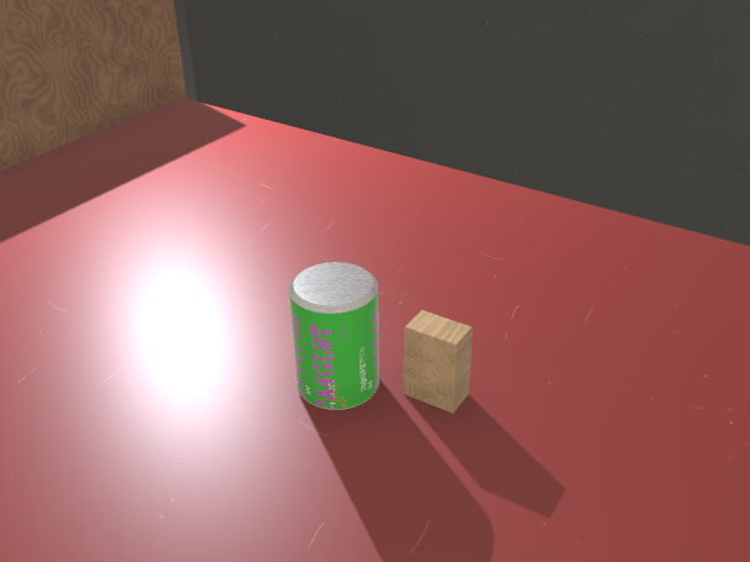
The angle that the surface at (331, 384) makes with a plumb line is 0°.
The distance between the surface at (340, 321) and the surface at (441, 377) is 0.10 meters.
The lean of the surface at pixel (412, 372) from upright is 0°.
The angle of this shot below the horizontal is 33°.
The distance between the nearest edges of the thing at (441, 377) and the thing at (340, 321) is 0.02 meters.
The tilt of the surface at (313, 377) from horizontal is 90°.
